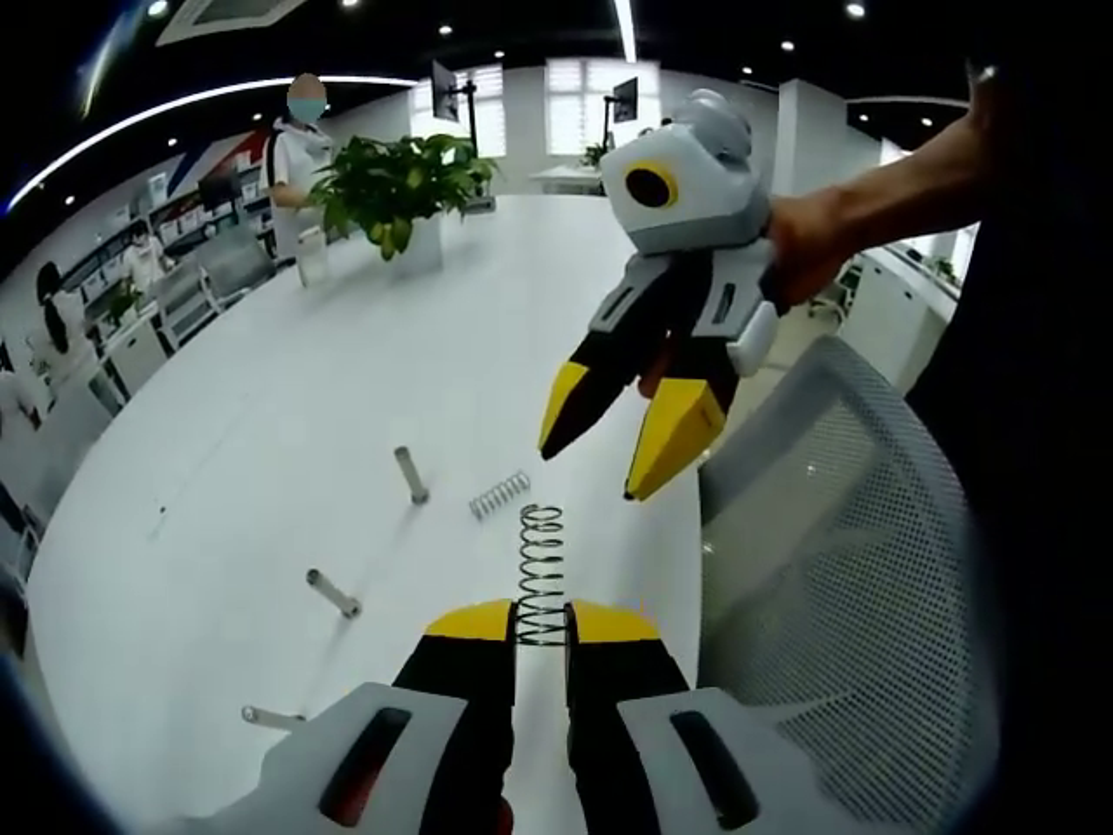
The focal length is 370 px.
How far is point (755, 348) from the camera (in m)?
0.129
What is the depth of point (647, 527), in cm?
26.9
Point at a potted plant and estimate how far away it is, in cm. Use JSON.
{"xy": [392, 190], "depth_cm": 51.9}
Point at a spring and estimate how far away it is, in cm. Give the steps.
Pixel: (508, 487)
Opposite edges: (472, 512), (528, 477)
Apparent size = √((528 - 472)² + (512 - 477)²) = 66 px
Physical size ≈ 5.4 cm
Distance from the camera = focal length · physical size / apparent size = 370 · 5.4 / 66 = 30.3 cm
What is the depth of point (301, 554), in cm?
24.7
